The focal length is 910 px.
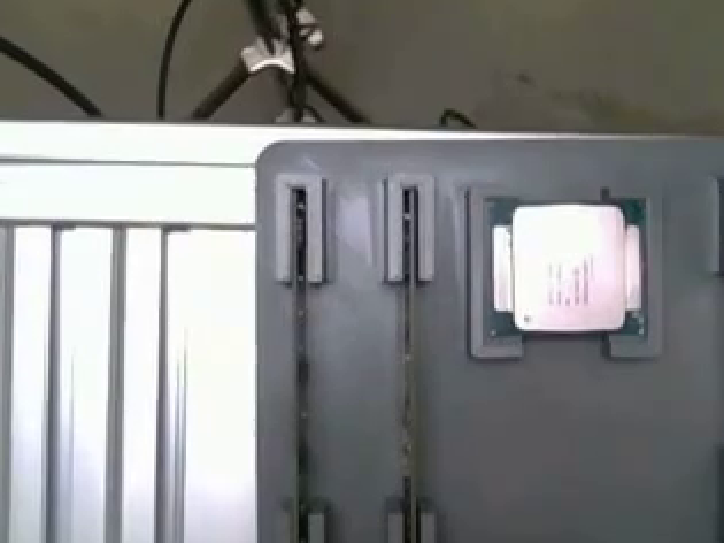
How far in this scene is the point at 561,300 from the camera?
30.1 centimetres

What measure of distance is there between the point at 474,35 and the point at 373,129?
0.90 metres

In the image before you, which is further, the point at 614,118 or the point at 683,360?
the point at 614,118

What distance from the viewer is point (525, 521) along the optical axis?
312 millimetres

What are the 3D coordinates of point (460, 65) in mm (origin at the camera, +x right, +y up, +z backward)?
(126, 262, -1166)

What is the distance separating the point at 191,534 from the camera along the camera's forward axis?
318 mm

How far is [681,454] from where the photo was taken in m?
0.31

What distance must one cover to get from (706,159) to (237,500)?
204mm

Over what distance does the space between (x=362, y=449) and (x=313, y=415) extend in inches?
0.80

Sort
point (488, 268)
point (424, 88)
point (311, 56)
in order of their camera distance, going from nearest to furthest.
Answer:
1. point (488, 268)
2. point (311, 56)
3. point (424, 88)

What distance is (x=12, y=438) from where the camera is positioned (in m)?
0.32

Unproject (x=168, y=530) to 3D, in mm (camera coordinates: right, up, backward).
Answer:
(-69, -92, -319)

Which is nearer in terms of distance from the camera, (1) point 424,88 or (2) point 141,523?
(2) point 141,523

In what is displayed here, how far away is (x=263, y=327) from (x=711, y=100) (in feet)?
3.33

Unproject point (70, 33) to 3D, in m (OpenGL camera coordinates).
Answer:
(-0.375, 0.305, -1.166)

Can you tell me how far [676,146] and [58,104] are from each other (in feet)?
3.26

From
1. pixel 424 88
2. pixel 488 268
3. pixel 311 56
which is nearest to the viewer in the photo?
pixel 488 268

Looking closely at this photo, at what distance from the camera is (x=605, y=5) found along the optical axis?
1.18 m

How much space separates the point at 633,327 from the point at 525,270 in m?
0.04

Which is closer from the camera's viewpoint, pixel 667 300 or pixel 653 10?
pixel 667 300

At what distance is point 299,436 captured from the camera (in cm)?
30.9

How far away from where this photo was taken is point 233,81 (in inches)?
32.63

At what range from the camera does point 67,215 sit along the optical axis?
1.050 feet
